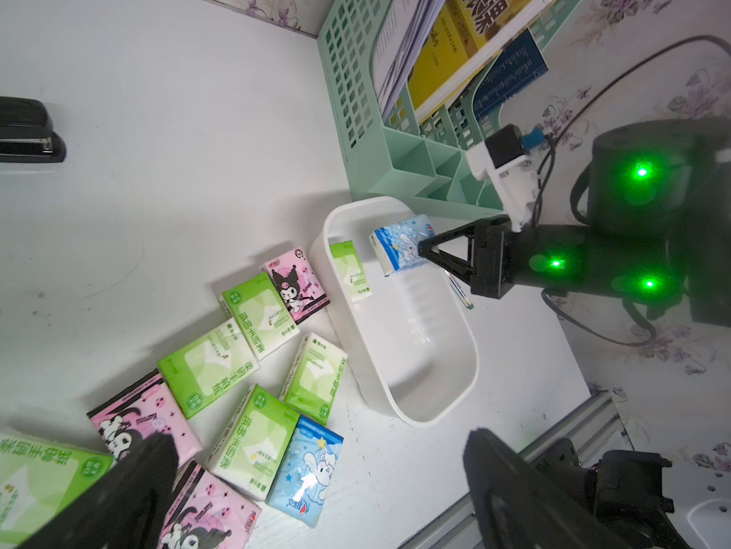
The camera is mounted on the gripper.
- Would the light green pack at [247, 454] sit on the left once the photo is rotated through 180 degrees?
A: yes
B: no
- B
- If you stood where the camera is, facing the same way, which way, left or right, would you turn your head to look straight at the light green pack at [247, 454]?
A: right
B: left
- B
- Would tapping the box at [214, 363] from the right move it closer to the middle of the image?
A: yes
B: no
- B
